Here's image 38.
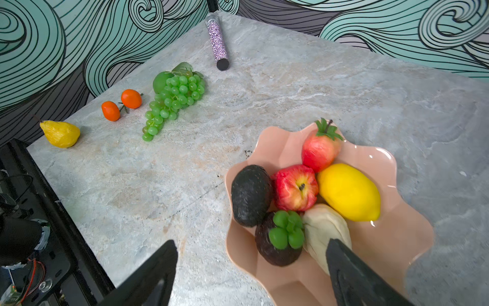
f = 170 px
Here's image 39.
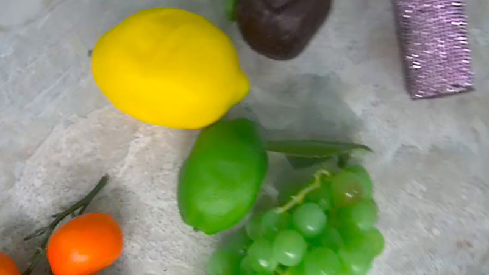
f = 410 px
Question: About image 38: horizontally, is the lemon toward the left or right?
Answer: Right

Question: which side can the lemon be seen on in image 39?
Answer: Left

